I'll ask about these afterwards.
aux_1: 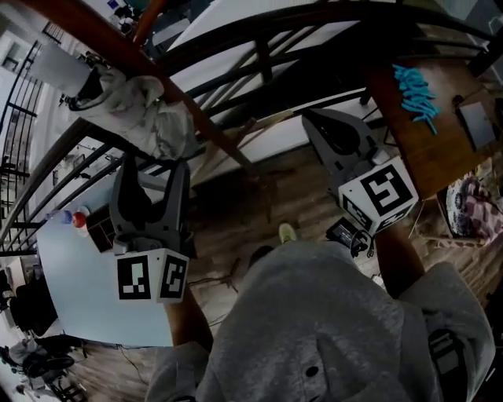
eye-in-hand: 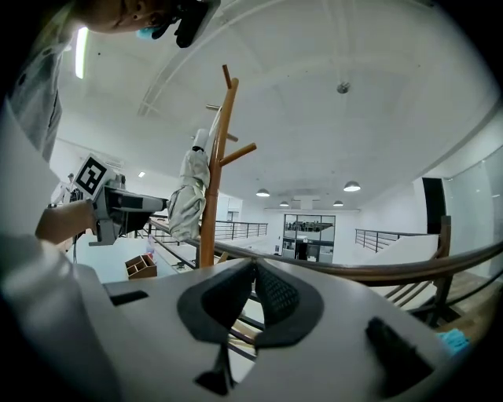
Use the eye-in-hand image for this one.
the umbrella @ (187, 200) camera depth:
0.22 meters
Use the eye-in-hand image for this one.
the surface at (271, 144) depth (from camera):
3.53 meters
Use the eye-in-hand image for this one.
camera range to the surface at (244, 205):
6.43 meters
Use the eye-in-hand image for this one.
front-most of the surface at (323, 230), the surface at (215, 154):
the surface at (215, 154)
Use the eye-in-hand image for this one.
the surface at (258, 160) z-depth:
4.31 meters
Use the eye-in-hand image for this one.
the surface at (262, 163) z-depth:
4.49 meters
